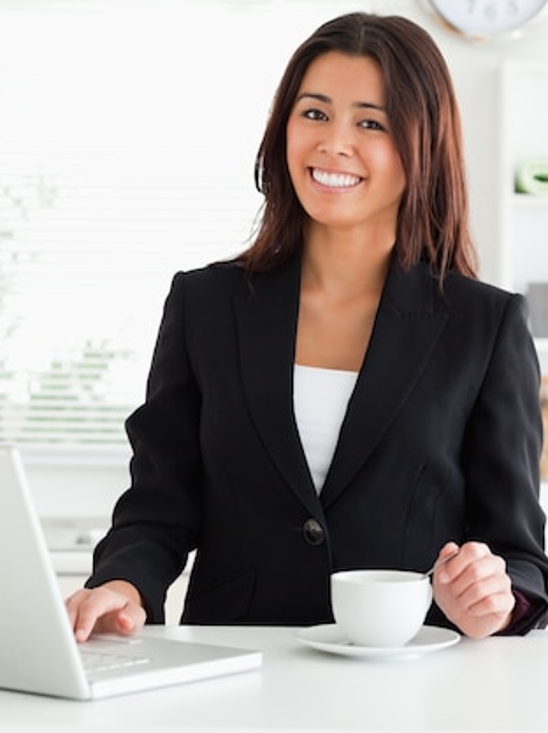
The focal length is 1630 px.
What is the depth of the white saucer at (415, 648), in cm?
153.3
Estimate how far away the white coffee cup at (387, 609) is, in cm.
149.5
